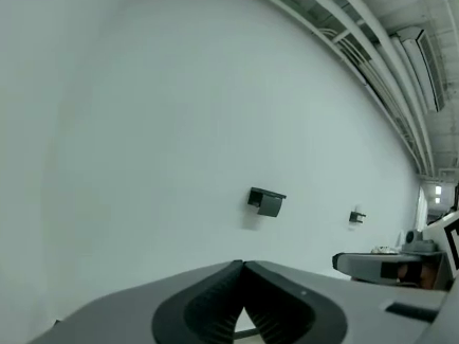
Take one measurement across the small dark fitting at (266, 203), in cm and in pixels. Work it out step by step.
Actual size ≈ 18.6 cm
Endpoints: (247, 197), (280, 207)
Size in the image = sqrt((280 - 247)^2 + (207 - 197)^2) = 34 px
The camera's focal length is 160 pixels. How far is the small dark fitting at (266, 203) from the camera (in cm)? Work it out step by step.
Distance from the camera = focal length * actual size / size in the image = 160 * 18.6 / 34 = 87.5 cm
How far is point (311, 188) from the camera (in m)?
1.105
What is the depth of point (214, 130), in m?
0.788
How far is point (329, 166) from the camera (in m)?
1.187
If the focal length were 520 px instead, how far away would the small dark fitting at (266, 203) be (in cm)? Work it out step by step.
Distance from the camera = focal length * actual size / size in the image = 520 * 18.6 / 34 = 284.5 cm
